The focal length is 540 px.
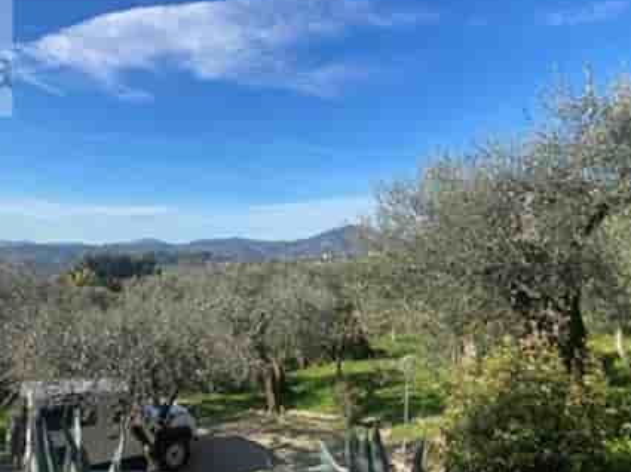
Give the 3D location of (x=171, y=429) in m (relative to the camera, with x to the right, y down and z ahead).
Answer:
(-3.02, 4.08, 10.91)

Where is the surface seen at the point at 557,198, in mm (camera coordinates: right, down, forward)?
(3851, -584, 9519)

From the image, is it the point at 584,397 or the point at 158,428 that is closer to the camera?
the point at 584,397

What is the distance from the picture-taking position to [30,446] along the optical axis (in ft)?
11.0

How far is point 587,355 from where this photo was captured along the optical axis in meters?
9.31

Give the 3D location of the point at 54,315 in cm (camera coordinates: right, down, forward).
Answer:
(-542, 166, 1057)

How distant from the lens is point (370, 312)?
11.4 m

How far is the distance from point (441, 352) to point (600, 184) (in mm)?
3798

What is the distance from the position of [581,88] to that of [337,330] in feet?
33.1

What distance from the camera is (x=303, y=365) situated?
2197 centimetres

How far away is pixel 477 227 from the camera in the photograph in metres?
9.32

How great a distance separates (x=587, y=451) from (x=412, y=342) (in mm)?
6550

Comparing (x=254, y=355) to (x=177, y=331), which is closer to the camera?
(x=177, y=331)

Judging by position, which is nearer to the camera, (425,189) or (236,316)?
(425,189)

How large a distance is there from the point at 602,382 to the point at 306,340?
464 inches

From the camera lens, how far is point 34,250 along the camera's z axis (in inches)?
1047

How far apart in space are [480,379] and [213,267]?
2610 cm

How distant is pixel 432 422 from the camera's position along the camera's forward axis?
11868 millimetres

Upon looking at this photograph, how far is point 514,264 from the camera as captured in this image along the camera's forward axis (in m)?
9.29

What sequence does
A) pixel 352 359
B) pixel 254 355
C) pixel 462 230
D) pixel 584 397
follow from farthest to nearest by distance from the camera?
pixel 352 359, pixel 254 355, pixel 462 230, pixel 584 397

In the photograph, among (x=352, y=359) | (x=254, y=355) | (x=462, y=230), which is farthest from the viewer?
(x=352, y=359)

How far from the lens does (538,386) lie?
18.2 ft

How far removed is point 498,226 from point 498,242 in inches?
12.9
